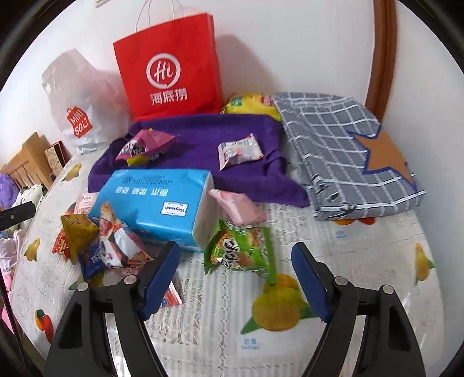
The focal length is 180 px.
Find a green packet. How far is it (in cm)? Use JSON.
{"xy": [242, 249], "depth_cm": 15.5}
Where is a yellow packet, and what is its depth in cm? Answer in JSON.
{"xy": [247, 103], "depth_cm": 37.6}
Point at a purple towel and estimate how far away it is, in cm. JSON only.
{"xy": [263, 179], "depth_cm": 22.2}
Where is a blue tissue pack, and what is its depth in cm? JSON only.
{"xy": [163, 204], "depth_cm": 17.3}
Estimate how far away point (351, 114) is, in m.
0.322
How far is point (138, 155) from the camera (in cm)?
26.9
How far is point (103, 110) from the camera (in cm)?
31.8
